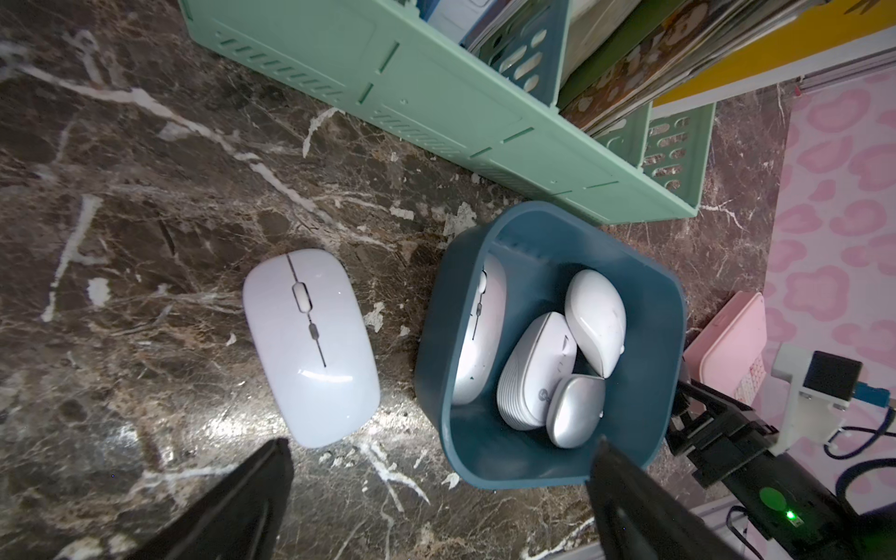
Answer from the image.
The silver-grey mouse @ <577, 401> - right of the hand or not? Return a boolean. true
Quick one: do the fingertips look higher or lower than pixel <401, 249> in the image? In the image, the fingertips appear lower than pixel <401, 249>.
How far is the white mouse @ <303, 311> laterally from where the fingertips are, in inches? About 2.8 in to the left, I think.
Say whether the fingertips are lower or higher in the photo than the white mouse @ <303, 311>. In the photo, the fingertips appear lower than the white mouse @ <303, 311>.
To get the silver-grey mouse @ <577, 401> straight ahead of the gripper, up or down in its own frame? Move down.
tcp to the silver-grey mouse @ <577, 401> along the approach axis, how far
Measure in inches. Around 4.6 in to go.
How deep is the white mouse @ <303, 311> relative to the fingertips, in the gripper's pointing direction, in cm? 8.1 cm along the approach axis.
